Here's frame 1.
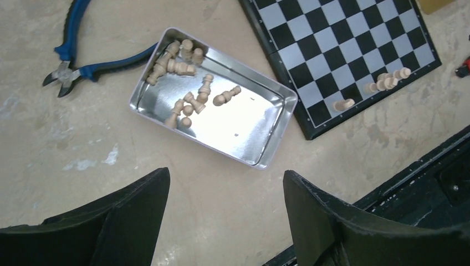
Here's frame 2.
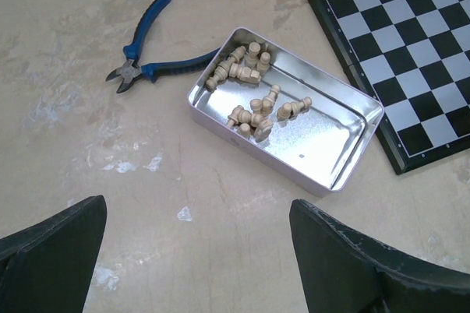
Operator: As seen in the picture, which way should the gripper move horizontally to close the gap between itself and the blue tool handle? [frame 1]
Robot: Left
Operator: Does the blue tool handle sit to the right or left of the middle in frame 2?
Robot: Left
